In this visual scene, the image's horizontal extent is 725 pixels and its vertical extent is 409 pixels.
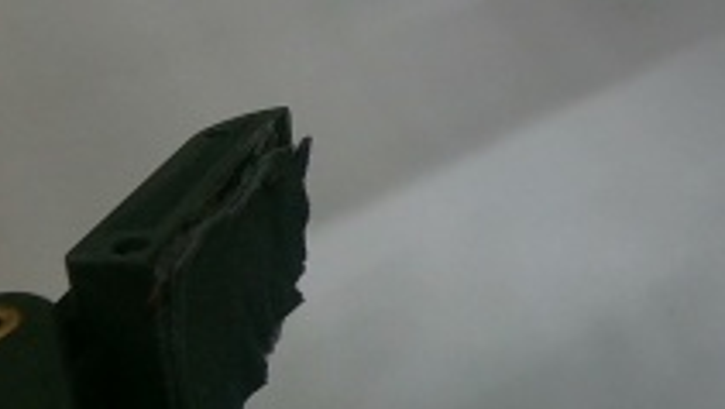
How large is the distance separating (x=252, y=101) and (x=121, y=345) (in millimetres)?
177

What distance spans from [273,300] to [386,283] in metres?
0.106

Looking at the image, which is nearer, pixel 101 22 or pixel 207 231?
pixel 207 231

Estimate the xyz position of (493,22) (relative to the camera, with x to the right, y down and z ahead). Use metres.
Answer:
(0.046, -0.064, 0.256)

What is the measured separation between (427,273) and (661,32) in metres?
0.126

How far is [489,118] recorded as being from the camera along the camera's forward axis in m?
0.228

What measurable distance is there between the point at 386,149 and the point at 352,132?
1.3 cm

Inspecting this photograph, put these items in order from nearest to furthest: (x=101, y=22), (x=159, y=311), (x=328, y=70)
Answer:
(x=159, y=311) < (x=328, y=70) < (x=101, y=22)

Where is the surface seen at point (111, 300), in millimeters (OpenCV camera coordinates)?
(-21, 8, 71)

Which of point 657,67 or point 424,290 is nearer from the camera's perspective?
point 424,290

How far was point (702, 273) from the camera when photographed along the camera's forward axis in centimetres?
18.6

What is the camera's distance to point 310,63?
0.252 meters

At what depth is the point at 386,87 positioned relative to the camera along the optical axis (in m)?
0.241

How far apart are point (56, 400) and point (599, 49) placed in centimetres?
21.8

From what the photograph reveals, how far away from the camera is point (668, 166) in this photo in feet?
0.683

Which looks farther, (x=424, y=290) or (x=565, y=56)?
(x=565, y=56)

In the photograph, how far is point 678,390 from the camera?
6.64 inches

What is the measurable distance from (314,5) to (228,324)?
0.208m

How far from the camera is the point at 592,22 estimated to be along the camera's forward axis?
0.251m

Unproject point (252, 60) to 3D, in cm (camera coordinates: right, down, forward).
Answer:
(-3.6, -4.9, 25.5)

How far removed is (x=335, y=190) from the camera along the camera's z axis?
0.217 m

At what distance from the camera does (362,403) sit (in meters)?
0.177

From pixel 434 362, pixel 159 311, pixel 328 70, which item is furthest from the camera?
pixel 328 70
